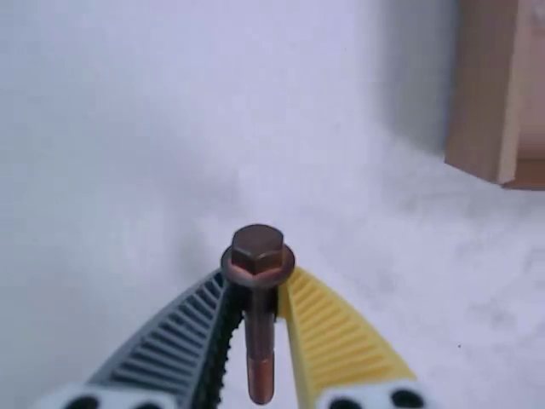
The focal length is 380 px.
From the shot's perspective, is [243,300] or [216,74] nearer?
[243,300]

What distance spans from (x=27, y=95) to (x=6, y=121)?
1.6 centimetres

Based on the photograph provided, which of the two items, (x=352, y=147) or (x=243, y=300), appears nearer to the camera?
(x=243, y=300)

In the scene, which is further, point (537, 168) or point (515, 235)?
point (515, 235)

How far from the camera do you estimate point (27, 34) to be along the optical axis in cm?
15.3

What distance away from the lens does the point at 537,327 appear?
0.183 m

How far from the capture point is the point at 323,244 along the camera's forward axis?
0.176 metres

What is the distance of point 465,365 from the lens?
0.192m

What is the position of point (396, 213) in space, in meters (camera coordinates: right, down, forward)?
(0.055, 0.003, 0.169)

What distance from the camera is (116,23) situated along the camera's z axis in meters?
0.150

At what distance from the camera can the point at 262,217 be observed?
17.3 centimetres

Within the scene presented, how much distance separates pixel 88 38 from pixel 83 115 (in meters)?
0.030

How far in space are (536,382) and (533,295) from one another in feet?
0.170

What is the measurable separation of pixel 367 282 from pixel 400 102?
0.082 m

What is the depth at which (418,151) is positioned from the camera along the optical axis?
160mm

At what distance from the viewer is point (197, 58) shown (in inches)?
6.02

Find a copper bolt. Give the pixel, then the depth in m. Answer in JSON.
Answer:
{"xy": [258, 298], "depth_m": 0.112}

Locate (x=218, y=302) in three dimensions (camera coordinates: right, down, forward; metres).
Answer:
(-0.015, 0.026, 0.106)
